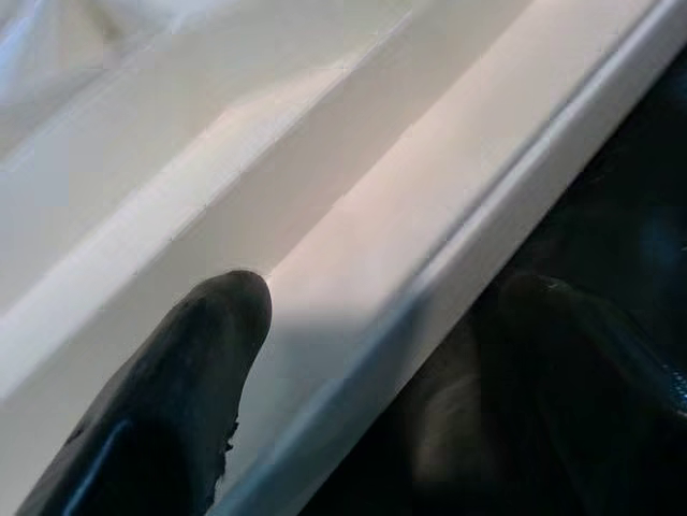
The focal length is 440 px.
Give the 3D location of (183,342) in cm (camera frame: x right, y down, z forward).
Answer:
(-2.6, 1.3, 6.8)

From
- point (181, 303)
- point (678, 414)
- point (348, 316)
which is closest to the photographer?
point (678, 414)

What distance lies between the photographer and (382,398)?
0.352 feet

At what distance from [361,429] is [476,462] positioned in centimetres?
2.8

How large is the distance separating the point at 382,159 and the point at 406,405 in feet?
0.257

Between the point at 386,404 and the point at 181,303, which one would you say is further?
the point at 386,404

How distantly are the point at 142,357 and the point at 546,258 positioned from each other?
0.105 metres

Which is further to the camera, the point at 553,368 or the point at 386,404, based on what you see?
the point at 386,404

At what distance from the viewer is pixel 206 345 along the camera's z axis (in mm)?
71

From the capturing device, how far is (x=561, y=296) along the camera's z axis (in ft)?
0.251

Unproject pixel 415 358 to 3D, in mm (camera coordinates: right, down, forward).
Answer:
(18, 25, 112)

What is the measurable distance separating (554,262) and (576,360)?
4.9 cm

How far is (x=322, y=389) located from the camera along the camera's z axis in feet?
0.301

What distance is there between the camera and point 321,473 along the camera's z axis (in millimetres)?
98

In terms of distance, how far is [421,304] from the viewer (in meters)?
0.102

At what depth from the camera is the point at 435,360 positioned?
0.387ft

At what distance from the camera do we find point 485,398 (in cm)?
10.8

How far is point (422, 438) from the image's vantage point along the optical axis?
4.26 inches

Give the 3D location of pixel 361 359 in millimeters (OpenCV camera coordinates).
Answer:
(3, 22, 97)

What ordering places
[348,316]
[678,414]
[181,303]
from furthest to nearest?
[348,316]
[181,303]
[678,414]

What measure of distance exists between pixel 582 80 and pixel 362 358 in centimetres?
9.2

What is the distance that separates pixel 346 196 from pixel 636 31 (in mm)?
96
